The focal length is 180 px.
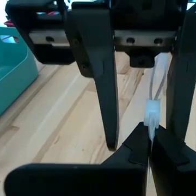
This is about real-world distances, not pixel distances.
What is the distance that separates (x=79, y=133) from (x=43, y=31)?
0.823 ft

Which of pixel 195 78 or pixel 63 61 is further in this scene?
pixel 63 61

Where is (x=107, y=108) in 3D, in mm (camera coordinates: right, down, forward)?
(6, 6, 103)

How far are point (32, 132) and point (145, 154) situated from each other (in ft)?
1.167

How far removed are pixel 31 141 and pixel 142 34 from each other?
12.43 inches

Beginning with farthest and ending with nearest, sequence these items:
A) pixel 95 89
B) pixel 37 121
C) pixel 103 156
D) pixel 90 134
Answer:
pixel 95 89 → pixel 37 121 → pixel 90 134 → pixel 103 156

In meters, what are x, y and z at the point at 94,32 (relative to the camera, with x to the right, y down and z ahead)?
(-0.002, -0.041, 0.114)

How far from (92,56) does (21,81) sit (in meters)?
0.392

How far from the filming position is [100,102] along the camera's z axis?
0.105 m

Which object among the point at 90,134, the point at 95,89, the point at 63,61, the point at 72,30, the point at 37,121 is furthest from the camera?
the point at 95,89

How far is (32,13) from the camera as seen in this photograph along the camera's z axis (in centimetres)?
13.1

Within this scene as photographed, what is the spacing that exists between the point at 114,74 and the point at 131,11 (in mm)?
51

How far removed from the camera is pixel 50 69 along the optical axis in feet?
1.798

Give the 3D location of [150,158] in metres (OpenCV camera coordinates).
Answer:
(0.026, 0.030, 0.085)

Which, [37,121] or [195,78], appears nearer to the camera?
[195,78]

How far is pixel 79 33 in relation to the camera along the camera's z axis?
0.398ft

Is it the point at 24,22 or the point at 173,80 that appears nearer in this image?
the point at 173,80

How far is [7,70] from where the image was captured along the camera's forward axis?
0.565m

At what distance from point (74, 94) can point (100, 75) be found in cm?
34.6

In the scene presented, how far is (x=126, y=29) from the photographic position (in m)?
0.132

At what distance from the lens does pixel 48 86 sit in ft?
1.607

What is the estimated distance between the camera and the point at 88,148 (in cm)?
33.2

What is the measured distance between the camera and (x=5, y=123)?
0.414m
